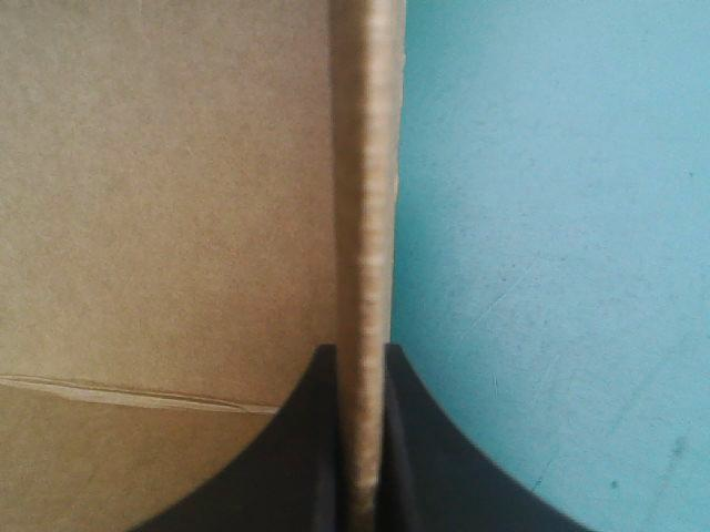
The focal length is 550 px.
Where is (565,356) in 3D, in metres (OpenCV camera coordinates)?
(0.115, 0.063, 0.300)

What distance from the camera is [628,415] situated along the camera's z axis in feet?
0.950

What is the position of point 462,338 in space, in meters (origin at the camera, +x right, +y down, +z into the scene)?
(0.061, 0.056, 0.309)

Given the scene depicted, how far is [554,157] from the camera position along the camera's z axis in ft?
1.054

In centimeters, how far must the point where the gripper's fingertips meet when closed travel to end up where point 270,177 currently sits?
7.1

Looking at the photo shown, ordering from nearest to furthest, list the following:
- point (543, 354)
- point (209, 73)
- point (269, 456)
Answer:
point (269, 456)
point (209, 73)
point (543, 354)

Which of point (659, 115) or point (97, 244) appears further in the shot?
point (659, 115)

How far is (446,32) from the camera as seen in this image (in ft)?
1.136

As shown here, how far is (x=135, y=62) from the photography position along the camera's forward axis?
16.3 centimetres

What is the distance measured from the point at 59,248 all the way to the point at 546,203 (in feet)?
0.819

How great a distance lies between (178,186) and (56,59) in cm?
5.2

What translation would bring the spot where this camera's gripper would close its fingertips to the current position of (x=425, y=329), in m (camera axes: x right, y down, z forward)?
(0.040, 0.019, 0.191)

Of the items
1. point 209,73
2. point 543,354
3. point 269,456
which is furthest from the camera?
point 543,354

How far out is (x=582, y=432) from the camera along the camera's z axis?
0.291 metres

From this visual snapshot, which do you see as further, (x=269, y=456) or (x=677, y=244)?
(x=677, y=244)

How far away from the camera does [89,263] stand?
175 mm

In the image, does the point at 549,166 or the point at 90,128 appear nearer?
the point at 90,128

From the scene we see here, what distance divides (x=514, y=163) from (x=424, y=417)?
26.1 cm

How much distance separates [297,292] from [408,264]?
160mm

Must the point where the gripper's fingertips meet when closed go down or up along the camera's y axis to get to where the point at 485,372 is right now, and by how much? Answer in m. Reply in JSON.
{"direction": "down", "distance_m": 0.041}

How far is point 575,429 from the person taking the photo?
29.2cm

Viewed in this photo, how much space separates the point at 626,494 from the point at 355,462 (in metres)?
0.253

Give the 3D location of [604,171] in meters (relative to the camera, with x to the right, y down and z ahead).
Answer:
(0.143, -0.040, 0.315)

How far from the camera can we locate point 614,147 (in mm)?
317

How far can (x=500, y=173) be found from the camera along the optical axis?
0.324m

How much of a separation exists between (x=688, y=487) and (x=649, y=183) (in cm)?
16.0

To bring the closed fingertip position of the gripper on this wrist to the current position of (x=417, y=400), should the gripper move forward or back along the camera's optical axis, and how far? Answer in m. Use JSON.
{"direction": "back", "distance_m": 0.028}
